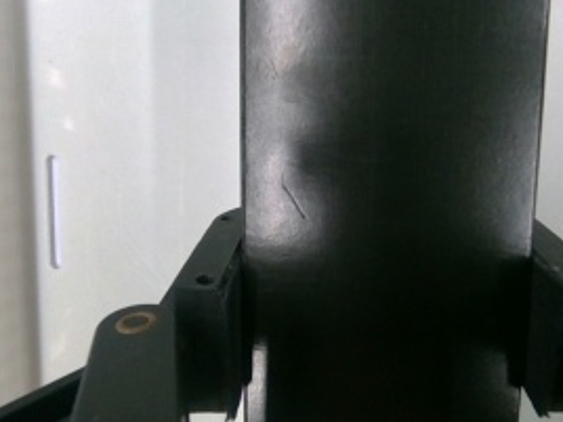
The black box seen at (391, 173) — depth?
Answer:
Approximately 7.5 cm.
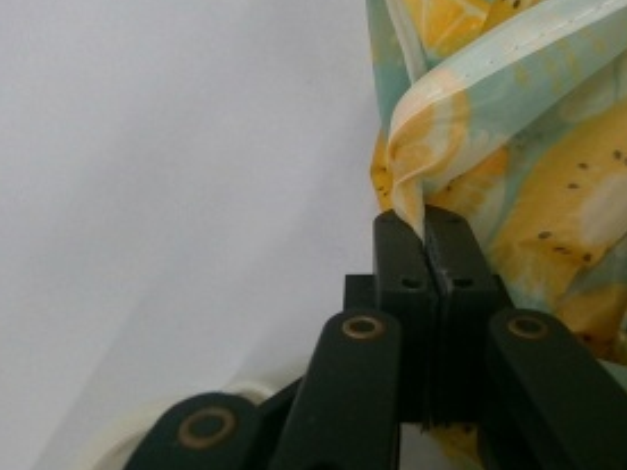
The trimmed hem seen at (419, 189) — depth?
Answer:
Approximately 9.7 cm.
